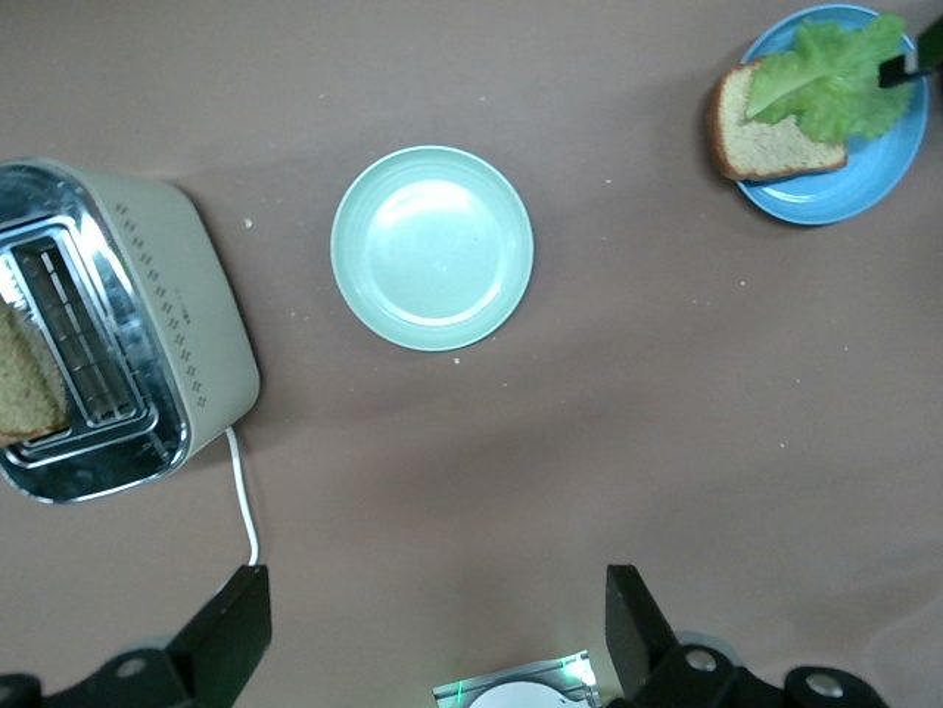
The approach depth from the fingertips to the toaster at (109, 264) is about 25.0 centimetres.
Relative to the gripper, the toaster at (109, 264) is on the left.
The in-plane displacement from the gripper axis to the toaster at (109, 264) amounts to 25.2 centimetres to the left and 10.9 centimetres up.
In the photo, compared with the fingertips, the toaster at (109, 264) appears higher.
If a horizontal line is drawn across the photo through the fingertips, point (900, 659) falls below it.
